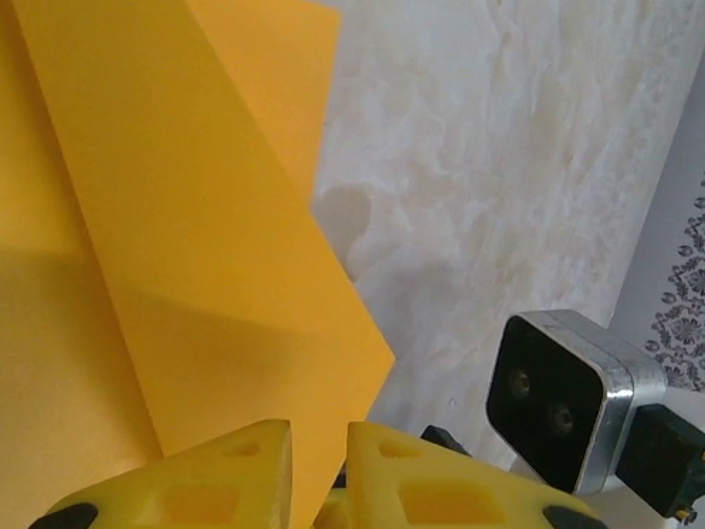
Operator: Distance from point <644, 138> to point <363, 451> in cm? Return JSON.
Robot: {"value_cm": 50.4}
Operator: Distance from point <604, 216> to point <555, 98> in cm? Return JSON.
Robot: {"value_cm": 21.4}
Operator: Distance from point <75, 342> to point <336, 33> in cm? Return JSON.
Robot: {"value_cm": 8.7}
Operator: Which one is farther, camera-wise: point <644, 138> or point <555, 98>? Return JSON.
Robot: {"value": "point <644, 138>"}
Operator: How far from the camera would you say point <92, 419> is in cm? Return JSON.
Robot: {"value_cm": 9.9}
